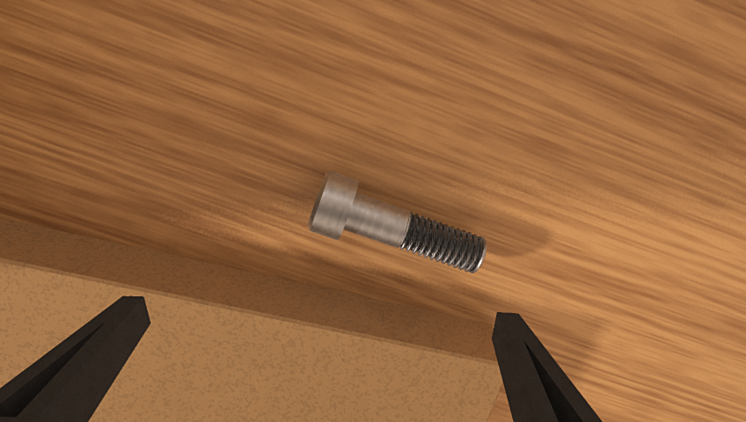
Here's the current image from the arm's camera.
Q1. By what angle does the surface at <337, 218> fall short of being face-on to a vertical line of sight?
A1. 2°

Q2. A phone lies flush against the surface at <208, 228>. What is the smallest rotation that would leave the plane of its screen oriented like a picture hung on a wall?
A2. 90°

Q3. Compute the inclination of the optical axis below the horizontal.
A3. 72°

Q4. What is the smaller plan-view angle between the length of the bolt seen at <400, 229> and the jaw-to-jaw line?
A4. 18°

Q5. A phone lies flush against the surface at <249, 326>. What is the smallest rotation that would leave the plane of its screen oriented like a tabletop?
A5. 0°

